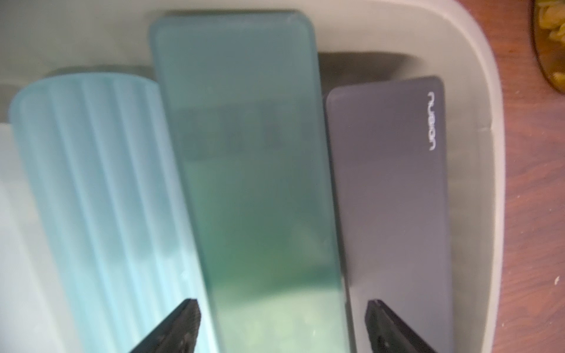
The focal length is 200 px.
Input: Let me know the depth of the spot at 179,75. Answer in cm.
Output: Depth: 8.0 centimeters.
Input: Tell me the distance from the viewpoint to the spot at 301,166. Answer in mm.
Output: I'd estimate 92 millimeters.
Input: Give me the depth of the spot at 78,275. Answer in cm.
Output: The depth is 11.8 centimeters.
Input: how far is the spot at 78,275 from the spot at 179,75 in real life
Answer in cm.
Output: It's about 12.8 centimeters.
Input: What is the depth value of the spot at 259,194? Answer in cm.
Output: Looks like 8.8 centimeters.
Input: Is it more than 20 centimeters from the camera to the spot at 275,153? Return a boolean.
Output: false
